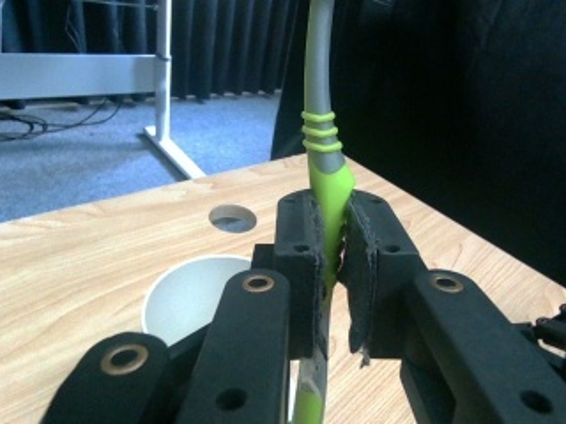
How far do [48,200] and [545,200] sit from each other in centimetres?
155.4

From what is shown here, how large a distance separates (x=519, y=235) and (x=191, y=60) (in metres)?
1.89

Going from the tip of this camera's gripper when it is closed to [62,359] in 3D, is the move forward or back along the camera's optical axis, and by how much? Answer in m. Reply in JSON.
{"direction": "forward", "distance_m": 0.133}

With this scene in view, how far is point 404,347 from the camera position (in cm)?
8.0

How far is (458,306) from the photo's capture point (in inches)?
2.55

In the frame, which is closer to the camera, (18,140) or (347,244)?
(347,244)

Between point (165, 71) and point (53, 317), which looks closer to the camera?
point (53, 317)

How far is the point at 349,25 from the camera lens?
139.2 cm

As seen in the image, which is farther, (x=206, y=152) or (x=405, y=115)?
(x=206, y=152)

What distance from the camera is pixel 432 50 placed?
3.939 feet

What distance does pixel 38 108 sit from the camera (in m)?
1.84

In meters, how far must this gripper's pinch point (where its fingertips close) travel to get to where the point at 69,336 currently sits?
0.23

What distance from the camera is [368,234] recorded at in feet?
0.28

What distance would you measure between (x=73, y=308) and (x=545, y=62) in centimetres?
120.2

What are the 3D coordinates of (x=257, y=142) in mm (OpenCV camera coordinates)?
(-131, -361, 1992)

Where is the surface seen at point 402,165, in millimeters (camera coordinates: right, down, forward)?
(431, -169, 1371)

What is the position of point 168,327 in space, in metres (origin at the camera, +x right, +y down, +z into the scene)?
(-0.057, 0.059, 0.195)

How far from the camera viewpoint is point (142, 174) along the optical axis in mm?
1548

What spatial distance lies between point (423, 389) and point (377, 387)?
8.91 inches

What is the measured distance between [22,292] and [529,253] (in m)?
1.25

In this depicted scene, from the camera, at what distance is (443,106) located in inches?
47.88

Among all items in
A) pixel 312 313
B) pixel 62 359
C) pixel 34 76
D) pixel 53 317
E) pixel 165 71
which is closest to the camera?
pixel 312 313

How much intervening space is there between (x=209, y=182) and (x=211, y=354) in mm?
407

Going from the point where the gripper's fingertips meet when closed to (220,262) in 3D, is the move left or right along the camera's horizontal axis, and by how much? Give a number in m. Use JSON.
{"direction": "left", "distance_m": 0.046}

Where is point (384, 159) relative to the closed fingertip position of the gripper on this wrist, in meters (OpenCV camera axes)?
(0.367, -0.201, 1.307)

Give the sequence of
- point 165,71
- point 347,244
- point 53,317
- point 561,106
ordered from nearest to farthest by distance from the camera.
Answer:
point 347,244 → point 53,317 → point 561,106 → point 165,71

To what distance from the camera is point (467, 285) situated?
0.233 feet
